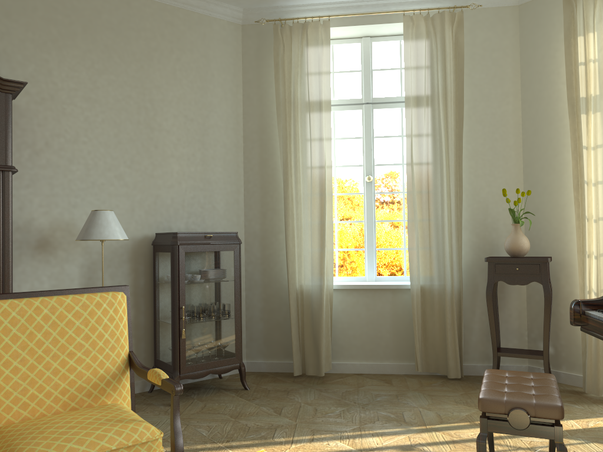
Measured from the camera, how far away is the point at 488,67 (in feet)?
16.3

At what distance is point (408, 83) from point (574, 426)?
313 cm

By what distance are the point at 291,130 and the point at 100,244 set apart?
204 cm

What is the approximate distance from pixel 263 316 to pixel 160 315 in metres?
1.13

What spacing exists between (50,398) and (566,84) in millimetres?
4589

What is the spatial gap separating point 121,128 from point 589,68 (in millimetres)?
3951

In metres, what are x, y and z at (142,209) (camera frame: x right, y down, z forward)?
(-1.40, -0.15, 4.60)

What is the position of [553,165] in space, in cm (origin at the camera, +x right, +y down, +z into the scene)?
(226, -55, 468)

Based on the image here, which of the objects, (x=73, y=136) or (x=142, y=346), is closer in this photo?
(x=73, y=136)

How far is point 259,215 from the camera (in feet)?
17.1

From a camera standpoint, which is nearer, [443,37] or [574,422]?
[574,422]

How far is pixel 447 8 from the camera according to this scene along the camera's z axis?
4.85 metres

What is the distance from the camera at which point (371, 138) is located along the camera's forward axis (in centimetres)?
538

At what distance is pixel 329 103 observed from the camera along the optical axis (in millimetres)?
4986

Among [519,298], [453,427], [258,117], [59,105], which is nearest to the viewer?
[453,427]

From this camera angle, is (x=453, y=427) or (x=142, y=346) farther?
(x=142, y=346)

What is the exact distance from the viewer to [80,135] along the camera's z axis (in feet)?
14.1

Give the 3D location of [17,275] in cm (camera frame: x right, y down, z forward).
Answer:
(-217, 38, 400)

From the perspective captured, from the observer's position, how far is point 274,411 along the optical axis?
3.97 metres

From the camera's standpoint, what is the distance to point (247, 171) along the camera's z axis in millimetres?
5249

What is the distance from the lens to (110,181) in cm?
444

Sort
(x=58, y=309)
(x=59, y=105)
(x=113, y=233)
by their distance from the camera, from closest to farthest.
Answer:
1. (x=58, y=309)
2. (x=113, y=233)
3. (x=59, y=105)

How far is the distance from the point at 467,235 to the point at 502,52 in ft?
5.81
